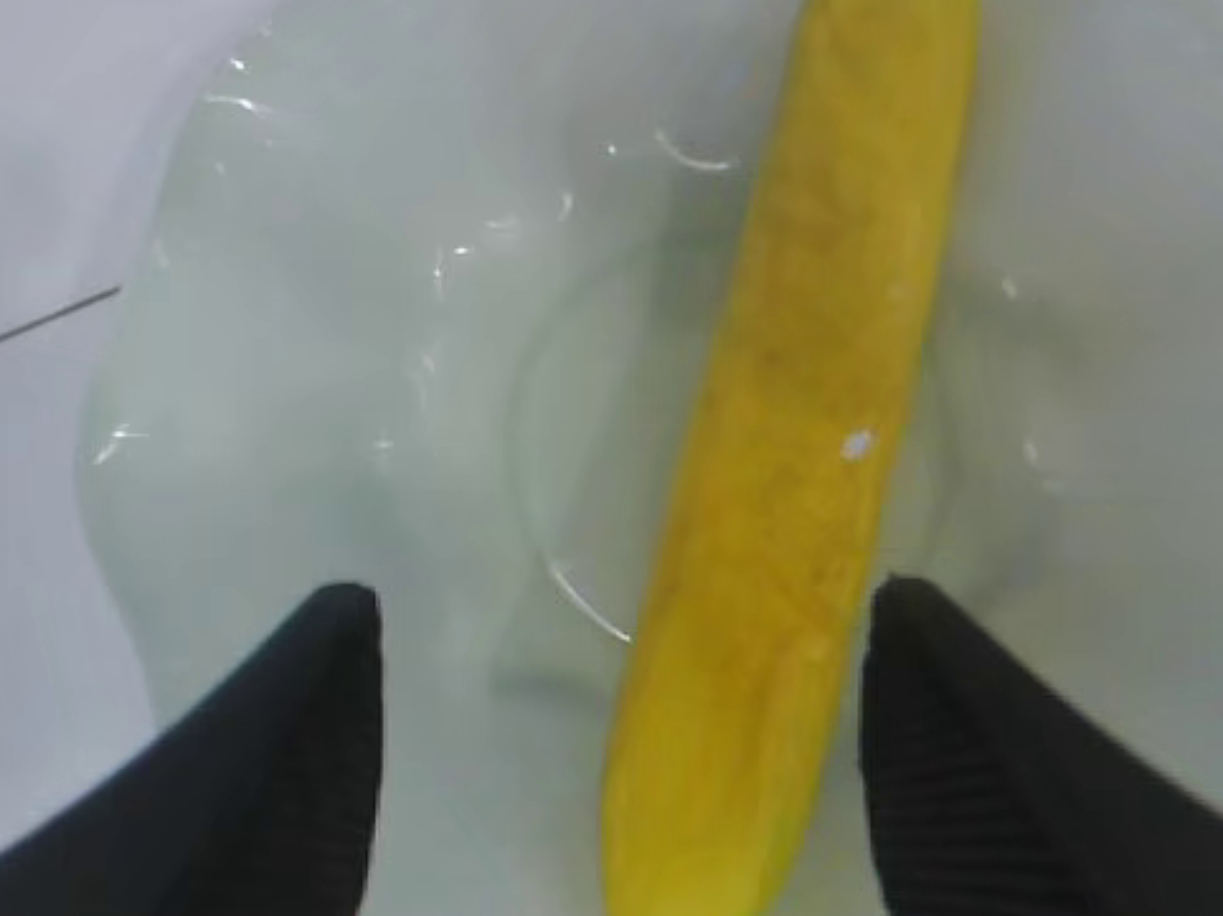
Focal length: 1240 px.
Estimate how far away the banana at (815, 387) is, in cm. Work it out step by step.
Real size ≈ 3.5 cm
Edge pixels: (708, 362), (908, 410)
Apparent size = √((908 − 708)² + (410 − 362)²) = 206 px
Distance = focal length × real size ÷ apparent size = 1240 × 3.5 ÷ 206 = 21.1 cm
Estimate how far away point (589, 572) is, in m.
0.243
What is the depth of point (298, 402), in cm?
24.7
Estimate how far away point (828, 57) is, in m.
0.221
